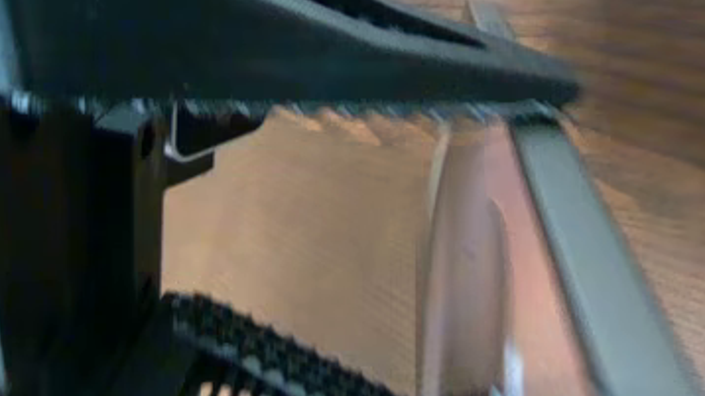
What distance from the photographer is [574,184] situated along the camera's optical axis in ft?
0.26

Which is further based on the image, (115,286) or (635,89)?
(635,89)

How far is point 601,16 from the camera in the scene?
28.6 cm

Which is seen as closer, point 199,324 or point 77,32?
point 77,32

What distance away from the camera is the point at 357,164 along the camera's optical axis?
0.38m

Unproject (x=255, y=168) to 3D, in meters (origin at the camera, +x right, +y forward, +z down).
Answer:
(-0.071, 0.472, -0.021)

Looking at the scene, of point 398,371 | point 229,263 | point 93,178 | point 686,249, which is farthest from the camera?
point 229,263

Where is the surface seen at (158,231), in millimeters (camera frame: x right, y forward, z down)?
(-47, 154, 8)

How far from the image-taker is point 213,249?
484 mm

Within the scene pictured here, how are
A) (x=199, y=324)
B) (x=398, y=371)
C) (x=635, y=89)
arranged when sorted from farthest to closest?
(x=398, y=371), (x=635, y=89), (x=199, y=324)

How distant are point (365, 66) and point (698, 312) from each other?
19.4 cm

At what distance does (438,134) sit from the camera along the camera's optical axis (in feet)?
1.12

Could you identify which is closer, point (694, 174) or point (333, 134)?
point (694, 174)

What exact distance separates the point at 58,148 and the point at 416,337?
23.5 centimetres

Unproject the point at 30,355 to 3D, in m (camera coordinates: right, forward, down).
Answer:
(-0.055, 0.107, 0.027)

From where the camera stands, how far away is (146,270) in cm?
14.8

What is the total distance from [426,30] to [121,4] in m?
0.05

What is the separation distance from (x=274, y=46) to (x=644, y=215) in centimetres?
21.0

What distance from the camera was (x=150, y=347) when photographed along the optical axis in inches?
5.71

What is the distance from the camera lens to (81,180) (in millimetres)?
118

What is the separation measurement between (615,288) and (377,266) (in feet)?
0.93

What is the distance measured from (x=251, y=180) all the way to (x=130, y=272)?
0.33 meters

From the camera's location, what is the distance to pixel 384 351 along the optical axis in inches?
12.73
